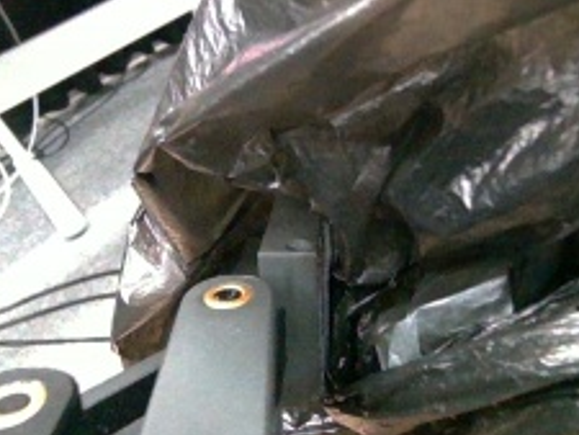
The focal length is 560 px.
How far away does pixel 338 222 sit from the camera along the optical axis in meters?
0.083

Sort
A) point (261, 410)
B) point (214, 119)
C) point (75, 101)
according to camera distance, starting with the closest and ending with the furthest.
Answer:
1. point (261, 410)
2. point (214, 119)
3. point (75, 101)

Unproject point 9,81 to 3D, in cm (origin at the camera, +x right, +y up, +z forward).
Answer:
(-82.7, 40.9, 173.3)

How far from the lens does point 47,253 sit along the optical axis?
164.1 cm

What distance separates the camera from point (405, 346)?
81mm

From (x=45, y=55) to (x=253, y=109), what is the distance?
1.939 m

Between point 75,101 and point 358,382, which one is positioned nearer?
point 358,382

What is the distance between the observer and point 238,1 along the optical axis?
3.31 inches

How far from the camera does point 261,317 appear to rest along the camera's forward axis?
72 mm

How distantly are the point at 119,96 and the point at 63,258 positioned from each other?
30.95 inches

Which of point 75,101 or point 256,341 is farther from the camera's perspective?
point 75,101

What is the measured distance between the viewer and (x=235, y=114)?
7.8cm

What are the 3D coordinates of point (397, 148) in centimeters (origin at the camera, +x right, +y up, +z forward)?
(1.5, 1.0, 7.7)

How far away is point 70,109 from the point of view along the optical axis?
214.5 cm

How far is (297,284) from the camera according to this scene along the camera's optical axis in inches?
3.23

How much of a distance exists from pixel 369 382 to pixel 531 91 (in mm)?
46

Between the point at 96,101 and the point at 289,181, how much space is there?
2244 mm
